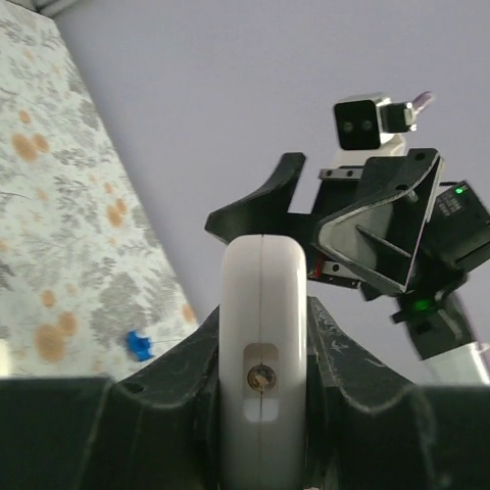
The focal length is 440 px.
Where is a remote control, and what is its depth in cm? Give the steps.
Pixel: (262, 306)
Endpoints: (218, 362), (305, 362)
Size in the image = 305 - 218 = 87 px
Real size ≈ 1.6 cm
Depth = focal length * real size / size in the image = 440 * 1.6 / 87 = 8.1 cm
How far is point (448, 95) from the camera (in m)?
0.75
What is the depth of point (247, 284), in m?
0.08
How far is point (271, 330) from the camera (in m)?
0.08
